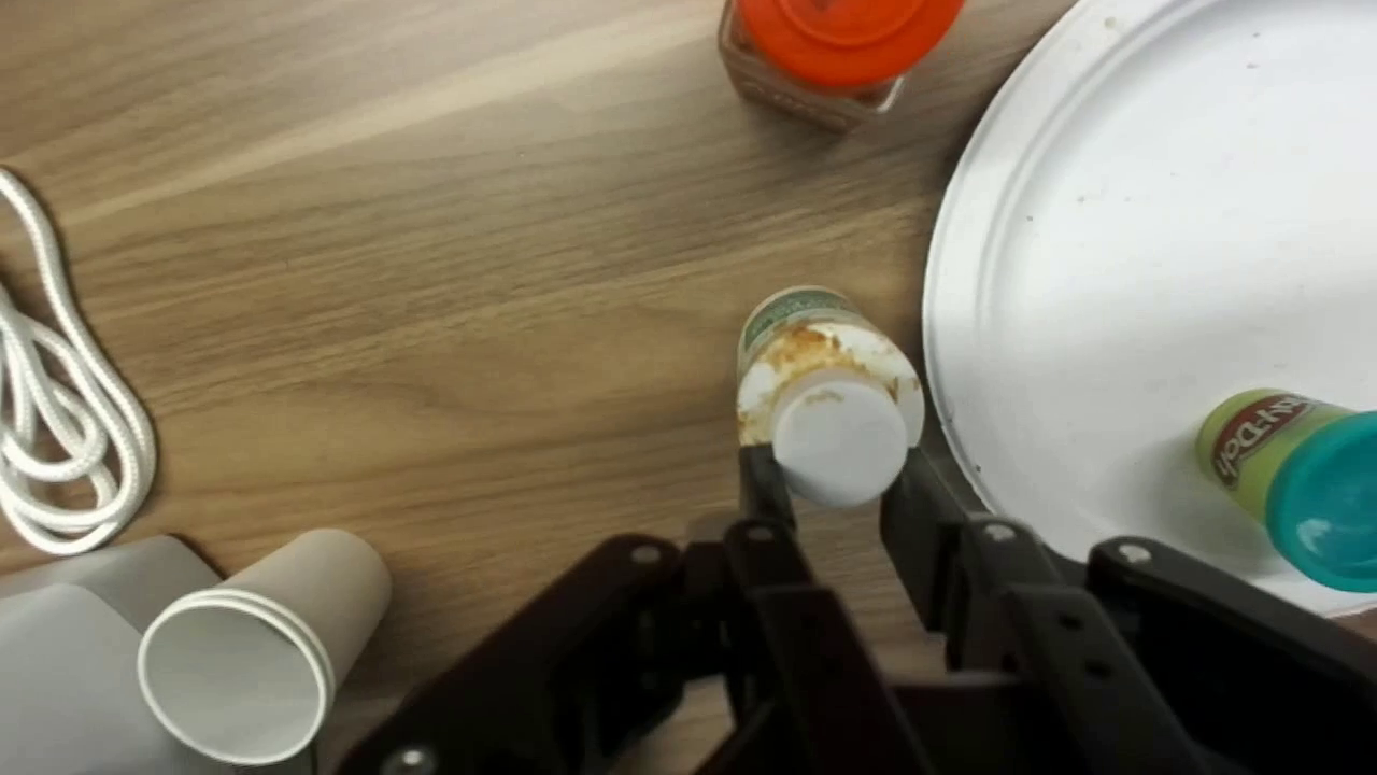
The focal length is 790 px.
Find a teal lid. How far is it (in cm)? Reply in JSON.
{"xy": [1321, 496], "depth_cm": 21.6}
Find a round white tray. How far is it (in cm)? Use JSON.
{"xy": [1154, 256], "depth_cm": 24.9}
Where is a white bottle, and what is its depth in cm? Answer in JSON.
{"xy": [829, 389], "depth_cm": 15.3}
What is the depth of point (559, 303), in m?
0.272
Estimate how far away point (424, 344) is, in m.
0.281
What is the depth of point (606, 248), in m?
0.265
